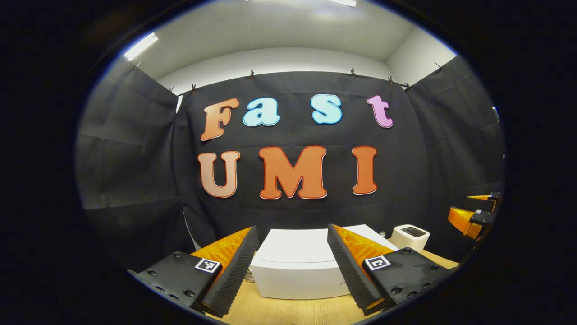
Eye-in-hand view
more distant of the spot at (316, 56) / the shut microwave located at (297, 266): the spot at (316, 56)
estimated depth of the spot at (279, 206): 76.5 centimeters
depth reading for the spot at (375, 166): 72.6 centimeters
